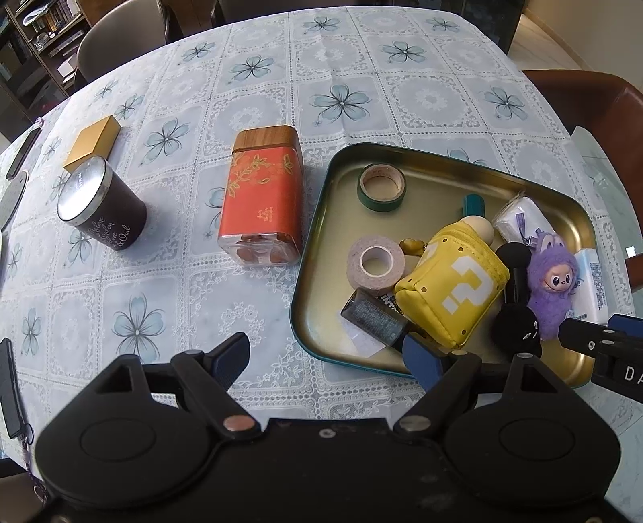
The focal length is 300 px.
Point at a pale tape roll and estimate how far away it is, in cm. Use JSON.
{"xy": [369, 248], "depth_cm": 24.9}
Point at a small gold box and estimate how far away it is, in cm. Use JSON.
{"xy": [95, 140], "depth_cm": 32.9}
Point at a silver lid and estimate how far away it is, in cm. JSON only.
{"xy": [83, 193], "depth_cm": 22.0}
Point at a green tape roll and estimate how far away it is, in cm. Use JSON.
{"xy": [380, 182], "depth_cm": 29.6}
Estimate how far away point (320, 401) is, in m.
0.235
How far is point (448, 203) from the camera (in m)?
0.283
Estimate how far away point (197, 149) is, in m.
0.339
